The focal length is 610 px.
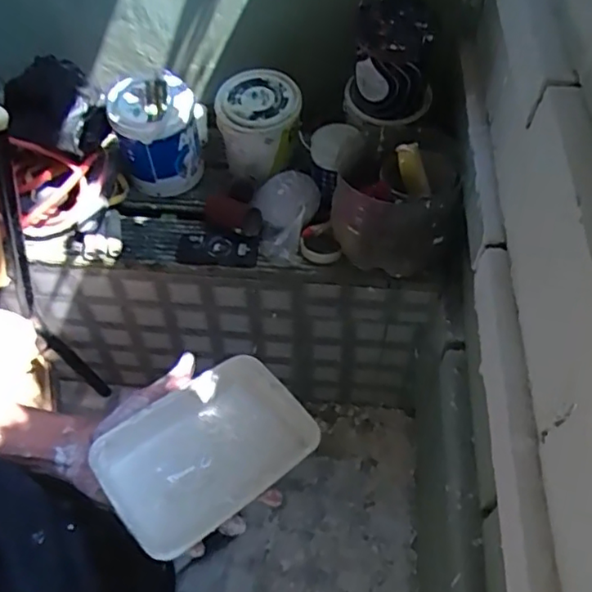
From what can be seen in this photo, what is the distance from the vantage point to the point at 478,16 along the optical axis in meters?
1.11

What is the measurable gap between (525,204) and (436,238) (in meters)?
0.21

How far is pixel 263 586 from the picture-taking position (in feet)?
4.56

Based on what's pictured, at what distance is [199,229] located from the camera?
1.27 metres

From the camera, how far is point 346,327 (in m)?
1.34

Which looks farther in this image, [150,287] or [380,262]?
[150,287]

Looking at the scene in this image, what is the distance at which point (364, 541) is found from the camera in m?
1.44

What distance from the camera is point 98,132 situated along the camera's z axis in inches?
48.82

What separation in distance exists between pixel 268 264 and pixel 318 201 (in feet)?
0.56

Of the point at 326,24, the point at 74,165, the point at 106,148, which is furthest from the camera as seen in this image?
the point at 106,148

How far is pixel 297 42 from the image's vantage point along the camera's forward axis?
1216mm

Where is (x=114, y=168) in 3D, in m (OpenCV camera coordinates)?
(-0.398, -0.278, 1.332)

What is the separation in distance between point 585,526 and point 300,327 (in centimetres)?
80.6

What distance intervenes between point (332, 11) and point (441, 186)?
0.39 meters

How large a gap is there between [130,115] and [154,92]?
6.7cm

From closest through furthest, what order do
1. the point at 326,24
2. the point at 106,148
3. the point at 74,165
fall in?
the point at 326,24, the point at 74,165, the point at 106,148

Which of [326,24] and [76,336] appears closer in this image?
[326,24]

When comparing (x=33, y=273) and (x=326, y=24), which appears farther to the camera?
(x=33, y=273)

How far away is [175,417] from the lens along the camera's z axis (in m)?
0.53

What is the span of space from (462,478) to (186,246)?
690mm

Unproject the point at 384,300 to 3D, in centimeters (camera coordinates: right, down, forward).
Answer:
(18.4, 0.9, 126.6)

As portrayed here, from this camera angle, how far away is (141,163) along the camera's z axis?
4.123ft

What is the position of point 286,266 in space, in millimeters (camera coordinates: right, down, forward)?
(-19, -59, 1229)
